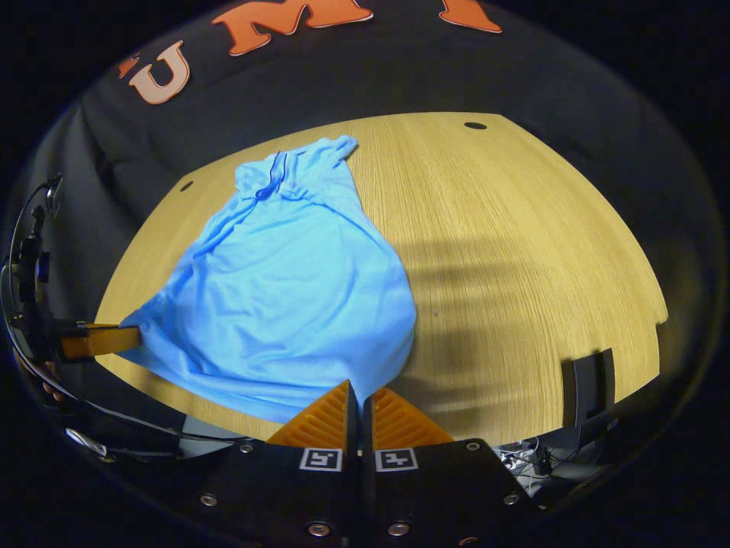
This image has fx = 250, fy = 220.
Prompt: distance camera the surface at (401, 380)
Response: 17.3 cm.

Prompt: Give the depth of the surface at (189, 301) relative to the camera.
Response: 25.4 cm.

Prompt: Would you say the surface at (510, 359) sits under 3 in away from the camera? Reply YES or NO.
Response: NO.

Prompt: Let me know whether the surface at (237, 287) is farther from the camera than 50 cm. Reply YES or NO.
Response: NO.

